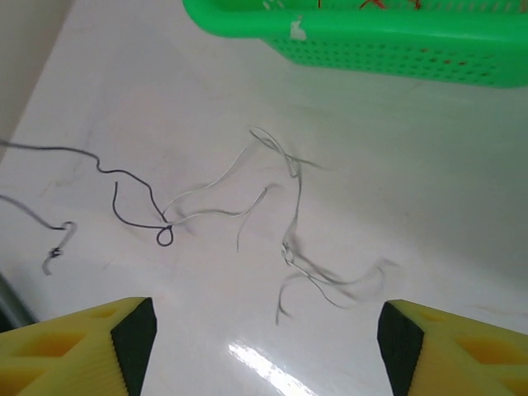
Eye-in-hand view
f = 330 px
* **the green basket at (371, 49) horizontal side vs hand:** right
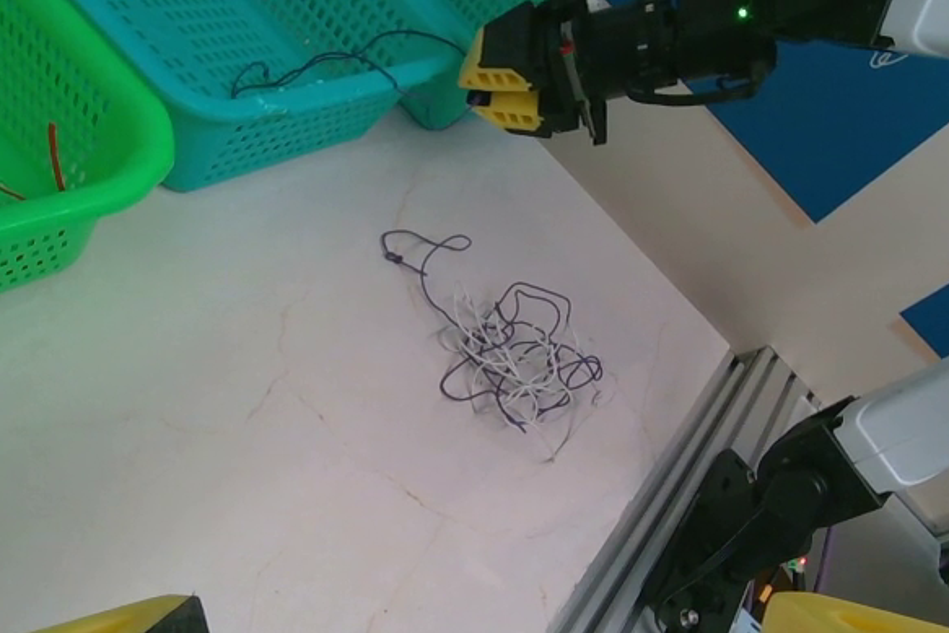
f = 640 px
* **the aluminium rail at (635, 617) horizontal side vs hand:** right
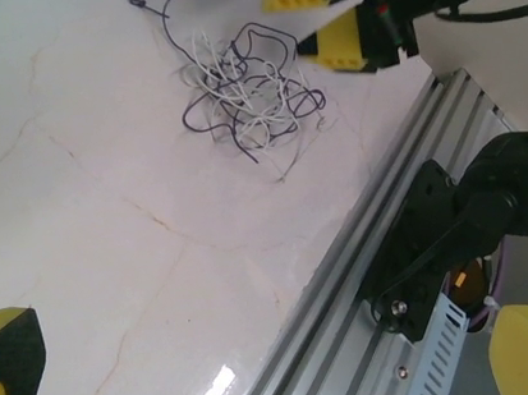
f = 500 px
* **the metal rail at (359, 262) horizontal side vs hand:** right
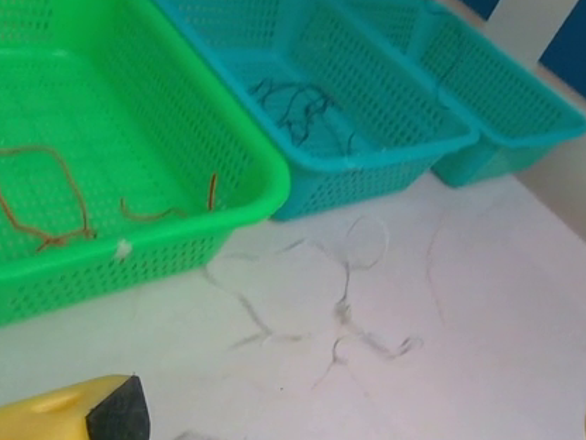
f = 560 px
* **the green basket at (244, 182) horizontal side vs hand:** left
